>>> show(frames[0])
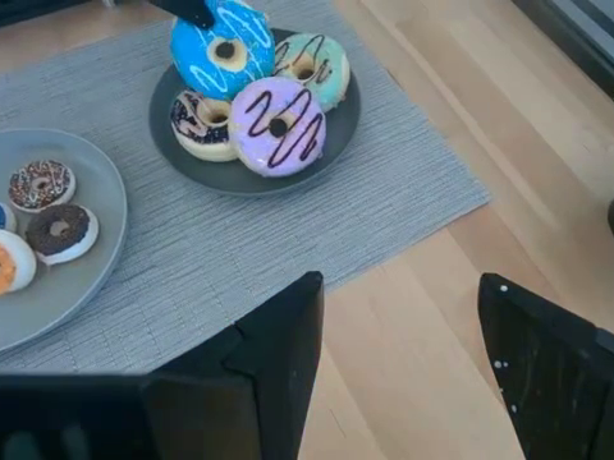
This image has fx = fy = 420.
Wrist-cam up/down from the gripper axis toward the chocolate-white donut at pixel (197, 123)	up
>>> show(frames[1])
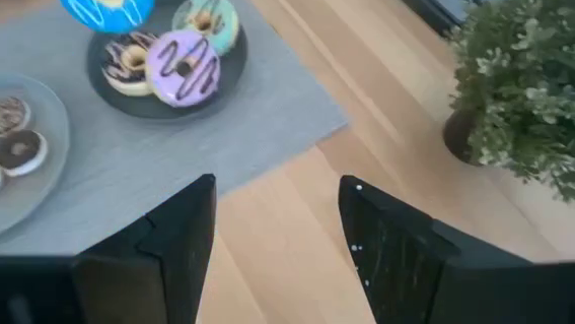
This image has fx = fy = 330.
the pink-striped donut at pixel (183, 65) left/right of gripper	left
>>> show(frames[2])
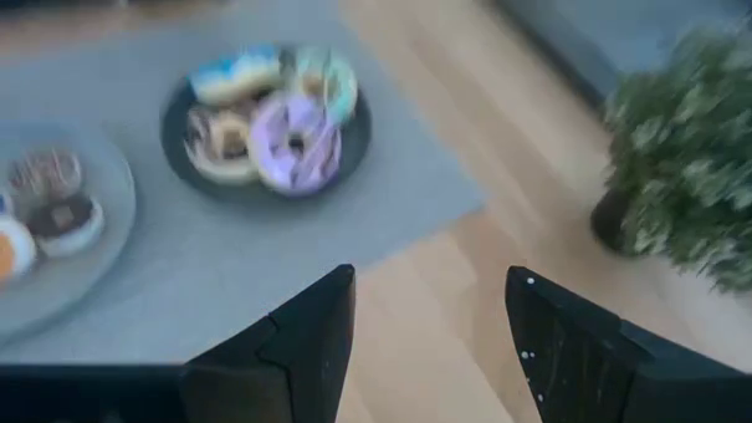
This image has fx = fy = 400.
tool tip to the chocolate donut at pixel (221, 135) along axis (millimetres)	267
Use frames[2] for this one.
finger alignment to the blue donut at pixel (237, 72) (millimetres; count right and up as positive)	-152, +53
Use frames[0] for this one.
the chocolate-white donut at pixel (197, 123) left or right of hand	left
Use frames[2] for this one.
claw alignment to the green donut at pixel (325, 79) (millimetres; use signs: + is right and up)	-82, +46
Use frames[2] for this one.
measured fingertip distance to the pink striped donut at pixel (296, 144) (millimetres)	283
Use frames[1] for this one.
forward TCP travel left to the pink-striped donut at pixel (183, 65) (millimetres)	272
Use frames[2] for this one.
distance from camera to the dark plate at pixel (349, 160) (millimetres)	394
